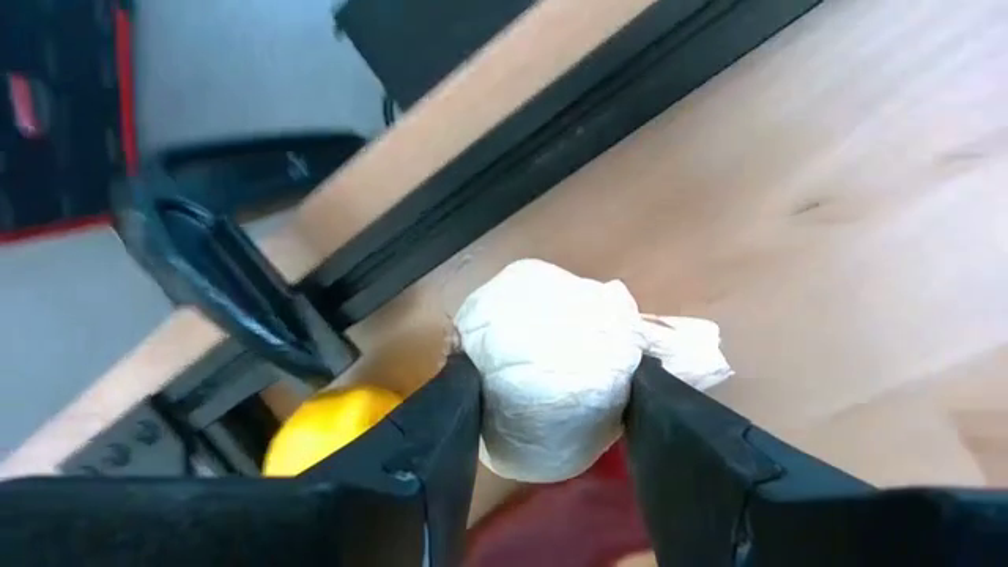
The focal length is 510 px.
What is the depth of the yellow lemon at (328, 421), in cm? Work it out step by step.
True span ≈ 3.7 cm
Edges: (265, 460), (382, 389)
Span in the image = √((382 - 265)² + (460 - 389)²) = 137 px
Distance from the camera = focal length · true span / span in the image = 510 · 3.7 / 137 = 13.8 cm
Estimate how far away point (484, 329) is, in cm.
10.2
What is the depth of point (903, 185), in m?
0.117
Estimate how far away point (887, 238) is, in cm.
12.2
